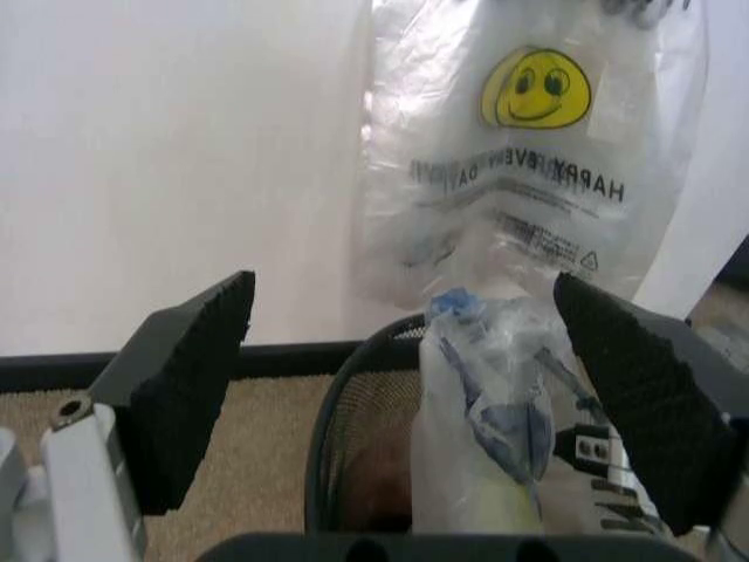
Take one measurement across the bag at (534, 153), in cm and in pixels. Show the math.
Actual size ≈ 30.4 cm
Edge pixels: (363, 153), (689, 153)
Size in the image = 689 - 363 = 326 px
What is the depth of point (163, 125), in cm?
35.4
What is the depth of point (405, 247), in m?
0.388
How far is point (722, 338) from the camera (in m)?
0.716
